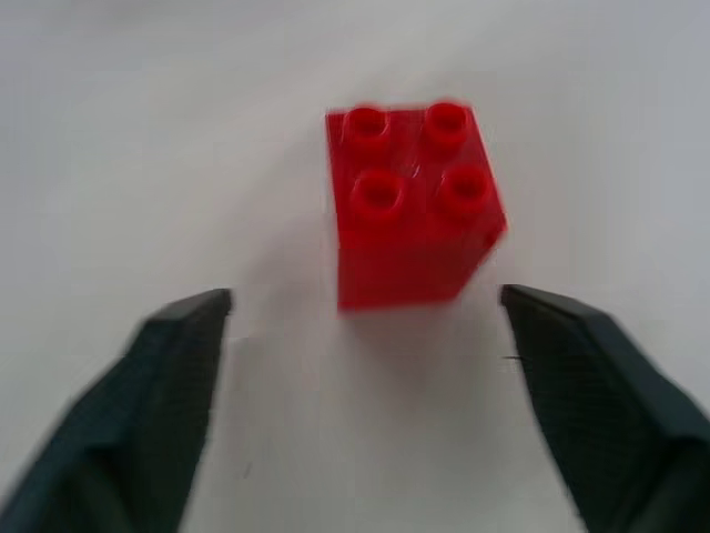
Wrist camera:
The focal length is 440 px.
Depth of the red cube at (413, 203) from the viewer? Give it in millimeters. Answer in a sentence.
The red cube at (413, 203) sits 89 mm from the camera.

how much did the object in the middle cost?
i can't tell its price from a photo.

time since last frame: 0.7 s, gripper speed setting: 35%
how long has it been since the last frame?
it's been 0.7 s since the last frame.

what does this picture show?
a red toy brick with four round studs on top sits on a pale surface, with two dark gripper fingers reaching in from the bottom corners.

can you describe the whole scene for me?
a single red brick with four hollow studs stands on a plain whitish surface. two dark, blurry gripper fingers come in from the lower left and lower right, one on each side, and they aren't touching it. there's a soft shadow and a faint red reflection on the surface around the brick.

